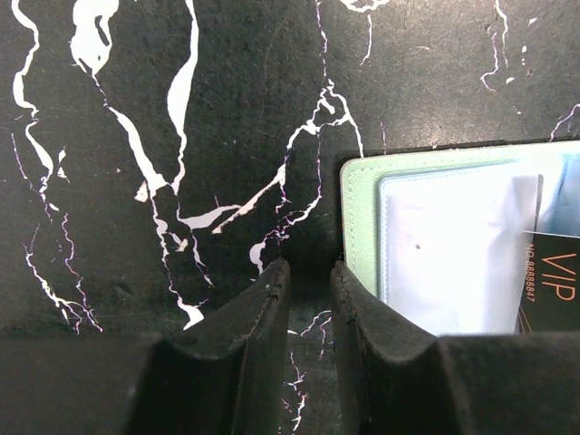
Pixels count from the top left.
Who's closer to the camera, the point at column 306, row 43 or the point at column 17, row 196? The point at column 306, row 43, it seems.
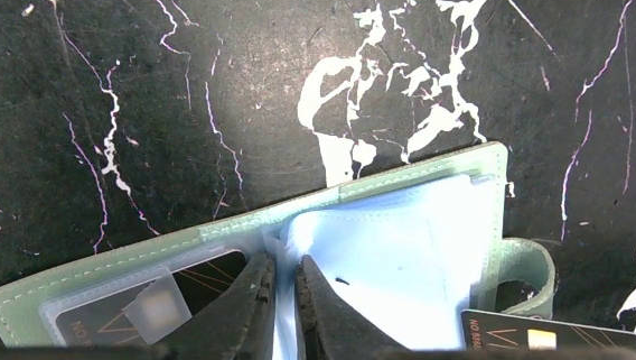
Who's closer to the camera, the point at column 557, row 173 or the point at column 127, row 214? The point at column 127, row 214, it seems.
